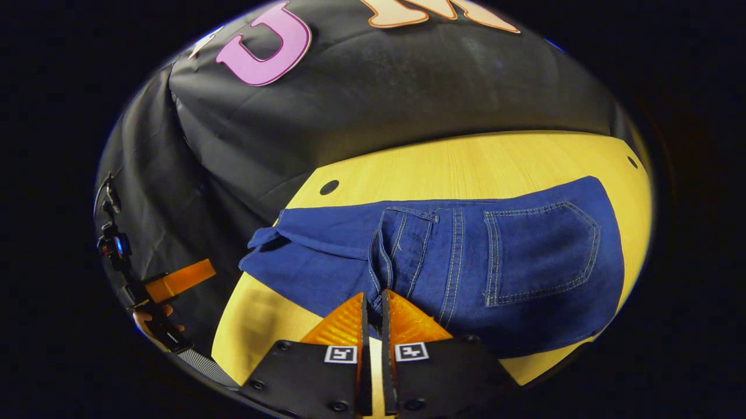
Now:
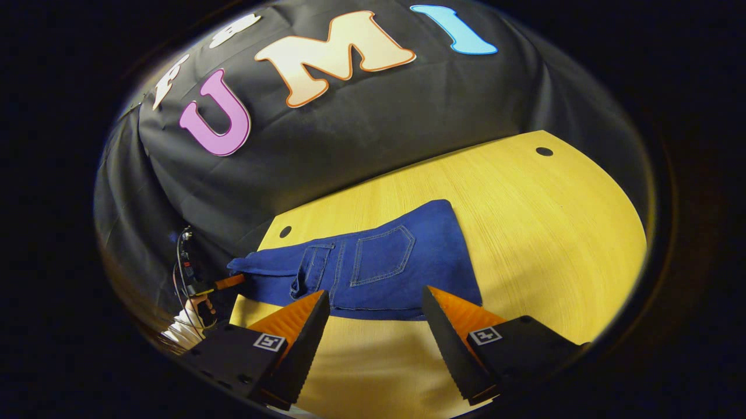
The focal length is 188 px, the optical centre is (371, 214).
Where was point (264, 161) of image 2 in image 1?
[319, 89]
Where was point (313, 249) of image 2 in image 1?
[397, 218]
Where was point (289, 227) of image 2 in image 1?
[335, 181]
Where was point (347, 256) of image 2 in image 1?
[471, 242]
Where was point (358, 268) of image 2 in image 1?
[499, 268]
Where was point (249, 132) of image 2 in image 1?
[305, 52]
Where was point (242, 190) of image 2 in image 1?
[279, 129]
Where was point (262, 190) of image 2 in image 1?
[308, 130]
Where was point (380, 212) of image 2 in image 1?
[492, 178]
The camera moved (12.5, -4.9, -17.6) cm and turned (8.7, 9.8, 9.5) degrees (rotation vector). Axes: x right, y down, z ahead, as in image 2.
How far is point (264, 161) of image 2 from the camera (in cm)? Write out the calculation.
Same point in image 1: (319, 89)
Lens distortion: too large to triangulate
Depth ~ 51.4 cm
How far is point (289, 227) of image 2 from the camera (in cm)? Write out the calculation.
Same point in image 1: (335, 181)
Lens distortion: small
Without the rotation = (335, 181) rotated by (-8.7, -9.8, -9.5) degrees = (298, 218)
Shift in x = 298 - 289 = 9 px, too small to triangulate
Depth ~ 64.0 cm
